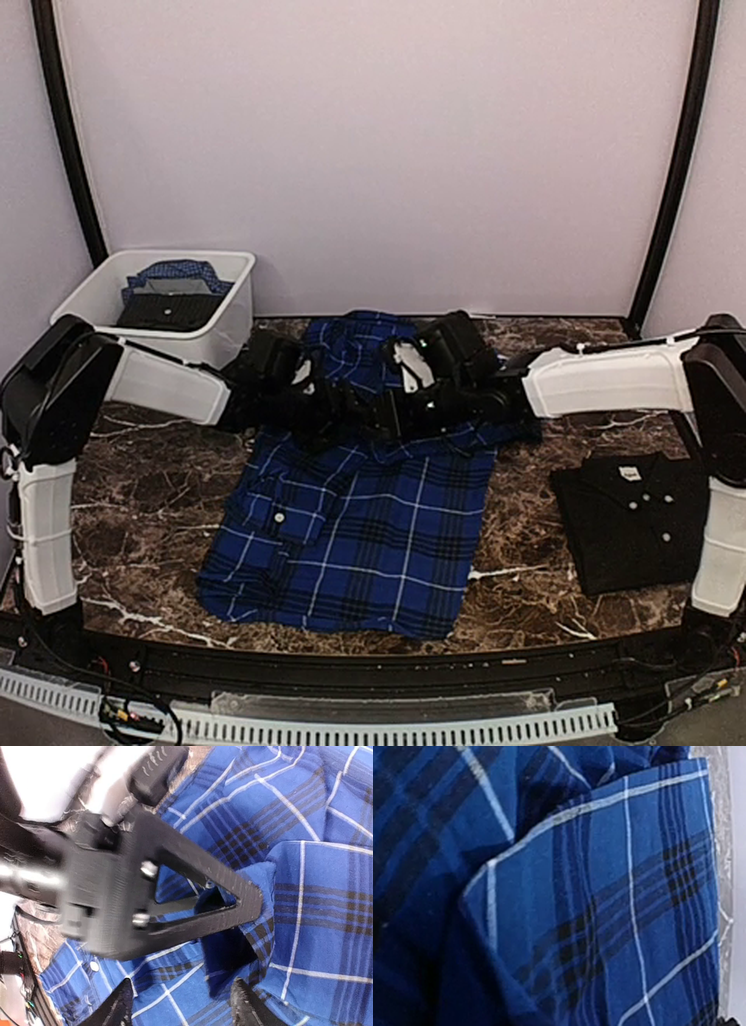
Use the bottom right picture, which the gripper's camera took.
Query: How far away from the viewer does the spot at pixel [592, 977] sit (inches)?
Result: 8 in
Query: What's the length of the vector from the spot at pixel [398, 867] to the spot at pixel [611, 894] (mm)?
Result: 138 mm
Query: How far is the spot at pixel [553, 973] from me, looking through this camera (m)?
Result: 0.17 m
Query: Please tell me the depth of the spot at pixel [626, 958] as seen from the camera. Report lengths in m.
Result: 0.24 m
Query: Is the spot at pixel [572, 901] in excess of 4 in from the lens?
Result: Yes
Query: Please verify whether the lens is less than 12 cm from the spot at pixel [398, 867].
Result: Yes
